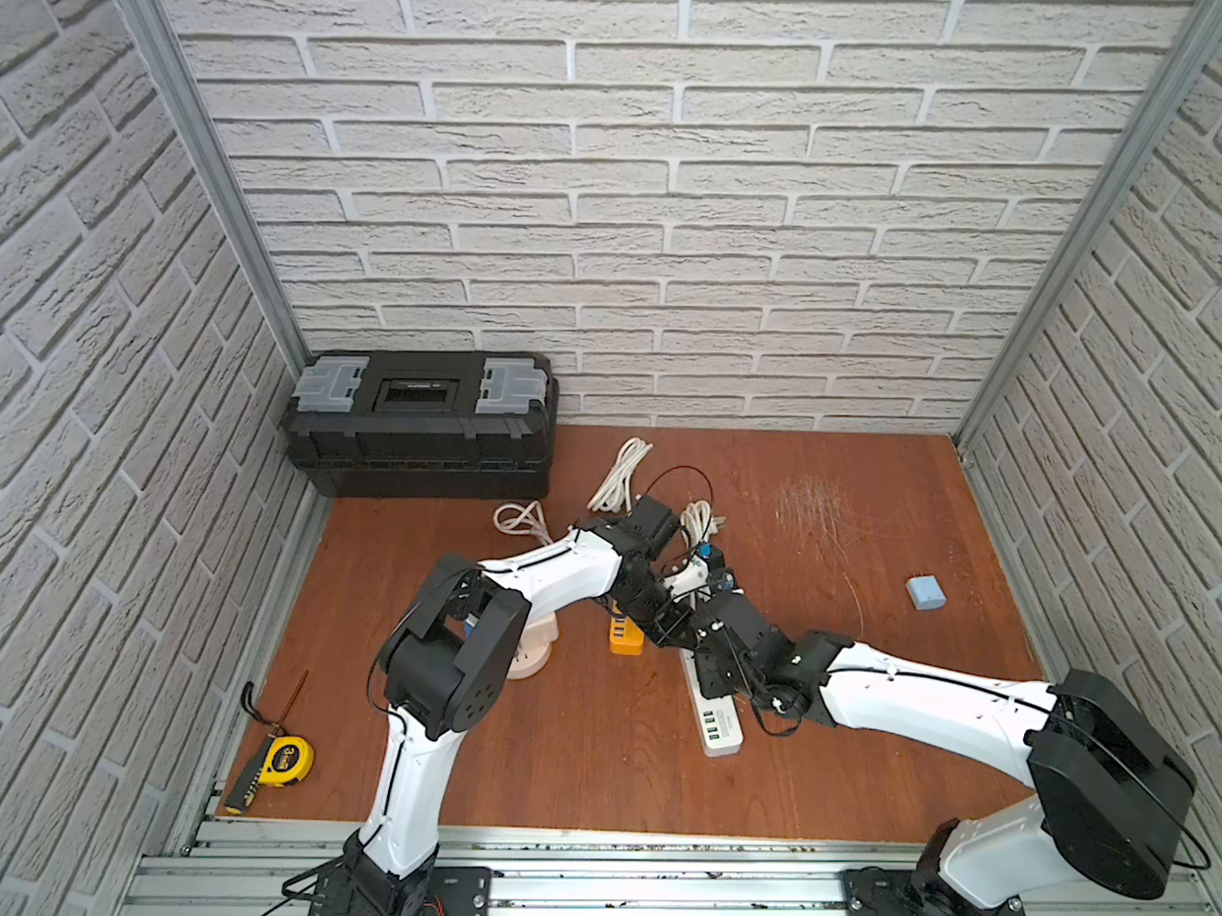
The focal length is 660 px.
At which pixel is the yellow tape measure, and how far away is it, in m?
(280, 760), 0.835 m
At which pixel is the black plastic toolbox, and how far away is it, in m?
(356, 424), 1.005 m
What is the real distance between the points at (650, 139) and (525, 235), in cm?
22.5
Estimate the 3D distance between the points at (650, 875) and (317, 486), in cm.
79.7
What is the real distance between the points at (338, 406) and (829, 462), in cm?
84.1
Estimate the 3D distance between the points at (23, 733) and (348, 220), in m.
0.726
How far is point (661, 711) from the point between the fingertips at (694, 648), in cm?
9.7
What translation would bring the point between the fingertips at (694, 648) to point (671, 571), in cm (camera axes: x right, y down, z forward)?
-3.8, -11.5, -6.8
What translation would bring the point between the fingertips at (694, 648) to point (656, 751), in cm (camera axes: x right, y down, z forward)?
-5.6, 12.4, -5.4
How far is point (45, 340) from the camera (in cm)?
63.0
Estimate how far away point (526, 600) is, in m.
0.558
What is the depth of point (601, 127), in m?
0.855
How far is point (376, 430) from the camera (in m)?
1.008
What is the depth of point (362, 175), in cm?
90.3
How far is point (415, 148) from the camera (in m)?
0.875
